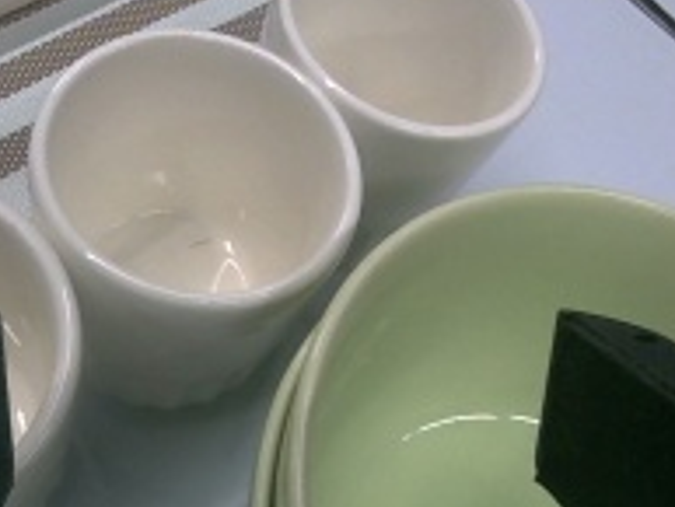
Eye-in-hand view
Query: What depth does the camera see the surface at x=452, y=431 at in mm? Digits only.
Result: 175
Query: depth from camera for the stacked green bowls at x=480, y=498
(Unit: mm) Digits only.
Result: 172
Query: From the camera, how far is the surface at x=15, y=295 in mm? Digits only.
Result: 131
